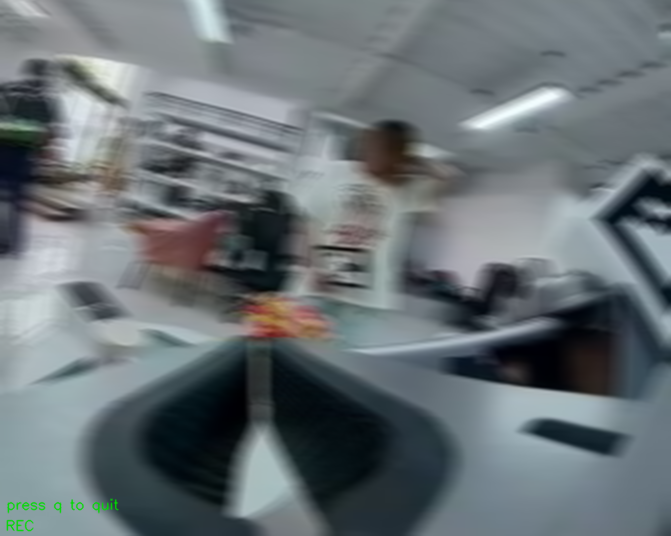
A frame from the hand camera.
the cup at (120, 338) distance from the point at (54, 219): 13.0 feet
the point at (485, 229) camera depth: 16.9 feet
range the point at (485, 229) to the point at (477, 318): 4.9 feet
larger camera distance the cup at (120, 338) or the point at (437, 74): the point at (437, 74)
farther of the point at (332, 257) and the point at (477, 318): the point at (477, 318)
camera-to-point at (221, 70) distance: 11.0 feet
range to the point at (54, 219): 8.8 feet
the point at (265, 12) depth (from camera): 7.1 feet
